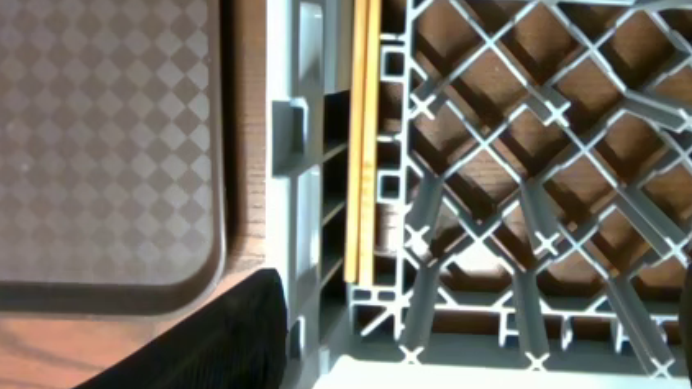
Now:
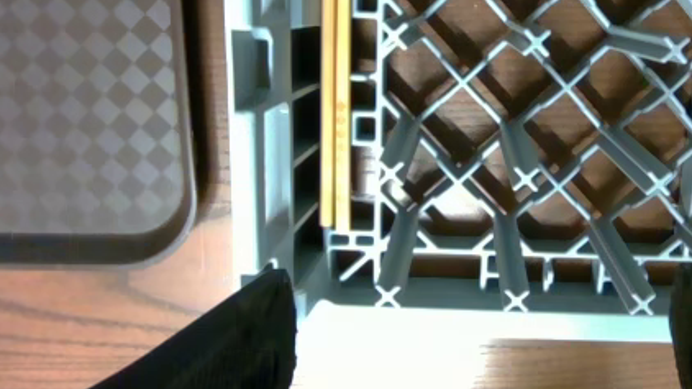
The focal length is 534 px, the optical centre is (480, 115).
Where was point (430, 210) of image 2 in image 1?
[451, 267]
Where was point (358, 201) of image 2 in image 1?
[381, 256]
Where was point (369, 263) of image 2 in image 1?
[390, 318]
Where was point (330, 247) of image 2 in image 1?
[353, 301]
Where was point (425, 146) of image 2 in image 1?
[447, 204]
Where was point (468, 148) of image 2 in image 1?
[488, 205]
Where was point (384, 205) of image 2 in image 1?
[406, 261]
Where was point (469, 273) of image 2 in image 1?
[489, 329]
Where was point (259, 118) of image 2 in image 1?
[294, 182]
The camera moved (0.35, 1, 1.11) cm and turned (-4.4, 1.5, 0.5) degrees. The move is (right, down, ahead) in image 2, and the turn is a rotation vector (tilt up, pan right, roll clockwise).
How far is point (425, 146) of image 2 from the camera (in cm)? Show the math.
Same point in image 1: (447, 204)
Lens distortion: small
Corrected for the turn = (447, 204) rotated by (4.4, -1.5, -0.5) degrees = (434, 163)
Parallax in y = 163 − 146 = 17 px
Pixels from centre = 163 − 115 = 48 px
Depth = (focal length × move down − pixels from centre × move ahead) / parallax = (534 × 1 − 48 × 1.11) / 17 = (534 − 53.28) / 17 = 480.72 / 17 = 28.3 cm
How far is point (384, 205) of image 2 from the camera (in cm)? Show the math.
Same point in image 1: (406, 261)
Lens distortion: small
Corrected for the turn = (406, 261) rotated by (4.4, -1.5, -0.5) degrees = (394, 219)
Parallax in y = 219 − 205 = 14 px
Pixels from centre = 219 − 115 = 104 px
Depth = (focal length × move down − pixels from centre × move ahead) / parallax = (534 × 1 − 104 × 1.11) / 14 = (534 − 115.44) / 14 = 418.56 / 14 = 29.9 cm
